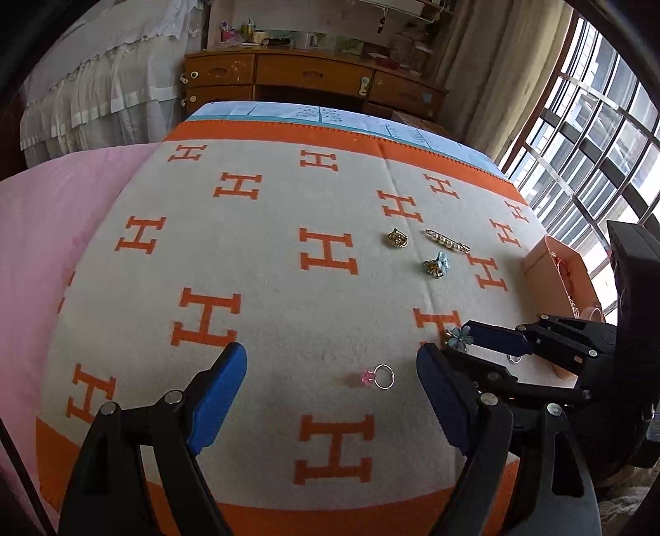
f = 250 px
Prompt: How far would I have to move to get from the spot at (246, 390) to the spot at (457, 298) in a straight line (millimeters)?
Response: about 184 millimeters

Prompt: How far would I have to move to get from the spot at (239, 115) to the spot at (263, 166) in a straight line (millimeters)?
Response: about 193 millimeters

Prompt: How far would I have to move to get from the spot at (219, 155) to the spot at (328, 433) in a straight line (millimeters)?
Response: about 310 millimeters

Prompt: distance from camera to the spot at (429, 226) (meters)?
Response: about 0.253 meters

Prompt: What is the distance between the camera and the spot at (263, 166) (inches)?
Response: about 10.3 inches

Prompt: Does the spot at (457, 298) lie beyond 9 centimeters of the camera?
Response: yes

